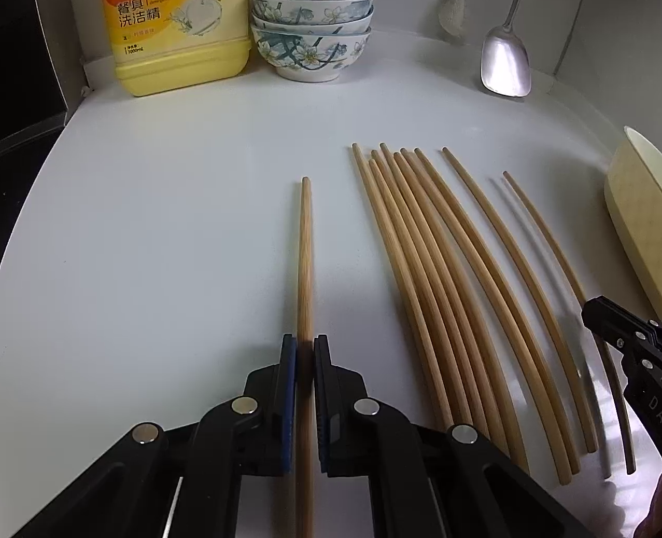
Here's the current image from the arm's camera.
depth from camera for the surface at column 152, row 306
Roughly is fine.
Maybe 13cm.
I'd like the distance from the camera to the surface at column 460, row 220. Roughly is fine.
Roughly 19cm from the viewpoint.
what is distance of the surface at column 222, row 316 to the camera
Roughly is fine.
Its depth is about 14cm.
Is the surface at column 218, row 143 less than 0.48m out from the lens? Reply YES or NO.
YES.
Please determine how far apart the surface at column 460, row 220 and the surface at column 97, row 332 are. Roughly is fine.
approx 21cm
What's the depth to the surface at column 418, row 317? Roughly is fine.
About 14cm from the camera.
